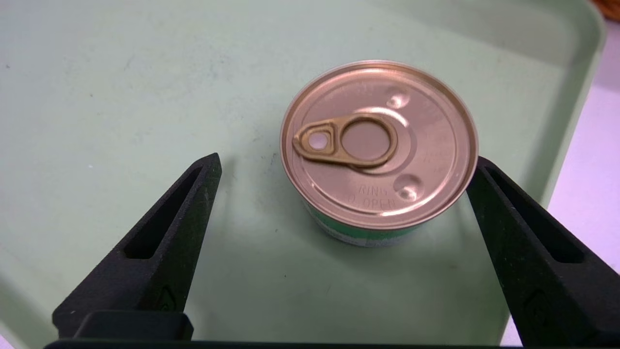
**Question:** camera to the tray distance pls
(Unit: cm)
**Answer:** 17.5

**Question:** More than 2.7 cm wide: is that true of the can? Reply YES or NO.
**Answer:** YES.

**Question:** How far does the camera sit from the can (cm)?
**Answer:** 11.0

